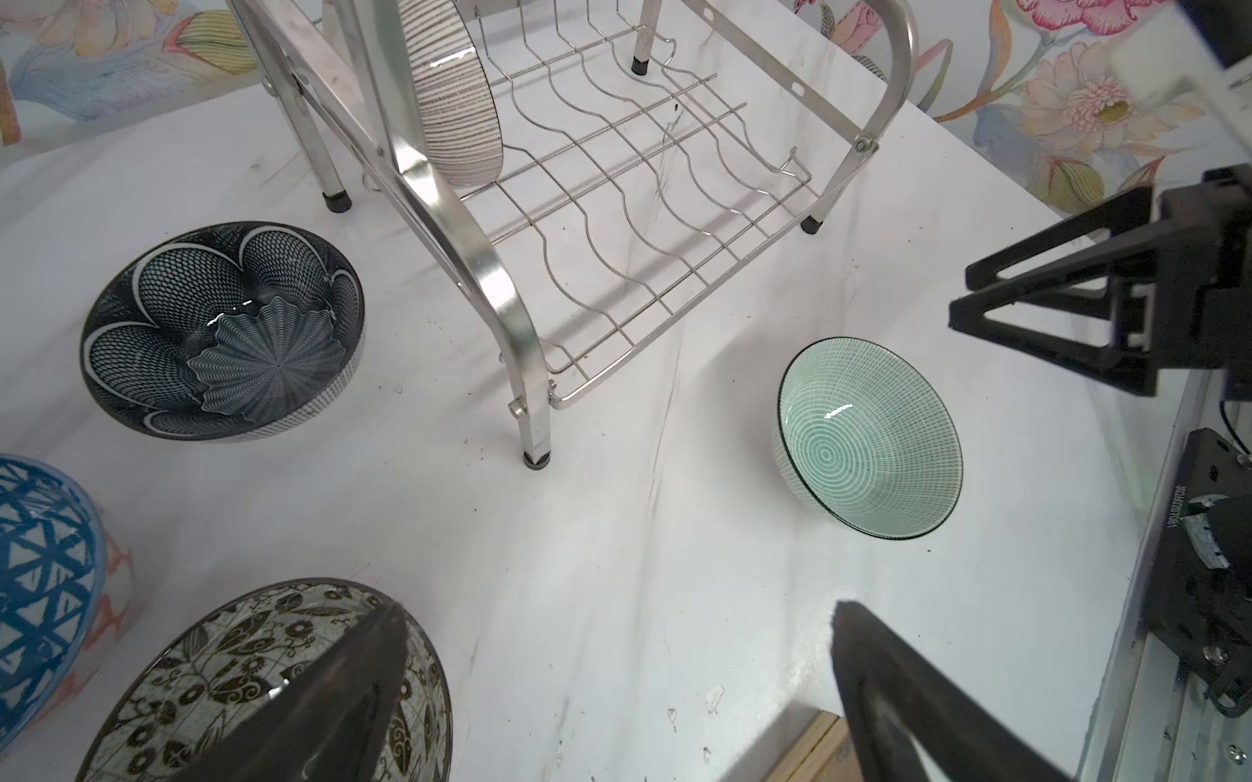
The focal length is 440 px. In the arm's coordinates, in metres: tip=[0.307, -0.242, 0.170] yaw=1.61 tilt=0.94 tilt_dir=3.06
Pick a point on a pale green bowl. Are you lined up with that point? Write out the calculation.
Pale green bowl: pixel (867, 446)
Going straight down, the gripper lands at: (570, 624)
Gap right in the picture ≈ 0.203 m
Gap up in the picture ≈ 0.100 m
Picture right, in the arm's axes = (cos(yaw), sin(yaw)) = (cos(1.61), sin(1.61)) = (-0.039, 0.999)
Picture up, in the arm's axes = (-sin(yaw), cos(yaw)) = (-0.999, -0.039)
Move = gap right × picture right + gap up × picture up = 0.203 × (-0.039, 0.999) + 0.100 × (-0.999, -0.039) = (-0.108, 0.199) m
Goal = tip + move = (0.307, -0.242) + (-0.108, 0.199) = (0.199, -0.043) m
Length of the move = √((-0.108)² + 0.199²) = 0.226 m
Lined up (within 0.02 m)? 0.226 ≥ 0.02, so no
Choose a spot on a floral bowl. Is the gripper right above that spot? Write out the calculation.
Floral bowl: pixel (223, 330)
Going straight down, the gripper lands at: (570, 624)
Gap right in the picture ≈ -0.202 m
Gap up in the picture ≈ 0.141 m
Picture right, in the arm's axes = (cos(yaw), sin(yaw)) = (cos(1.61), sin(1.61)) = (-0.039, 0.999)
Picture up, in the arm's axes = (-sin(yaw), cos(yaw)) = (-0.999, -0.039)
Move = gap right × picture right + gap up × picture up = -0.202 × (-0.039, 0.999) + 0.141 × (-0.999, -0.039) = (-0.133, -0.207) m
Goal = tip + move = (0.307, -0.242) + (-0.133, -0.207) = (0.174, -0.449) m
Length of the move = √((-0.133)² + (-0.207)²) = 0.246 m
Lined up (within 0.02 m)? 0.246 ≥ 0.02, so no
